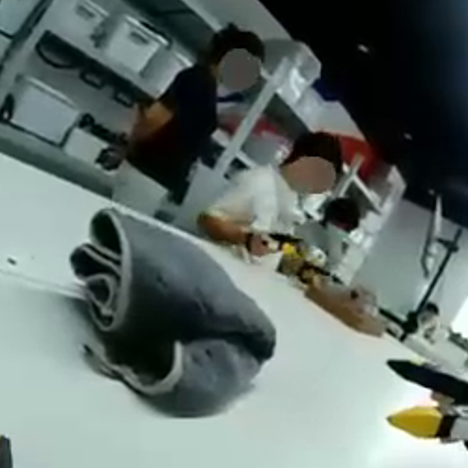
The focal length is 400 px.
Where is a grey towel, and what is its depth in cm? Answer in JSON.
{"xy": [187, 338], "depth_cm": 29.6}
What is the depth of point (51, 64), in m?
2.06
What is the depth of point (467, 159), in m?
4.04
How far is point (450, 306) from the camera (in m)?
5.33
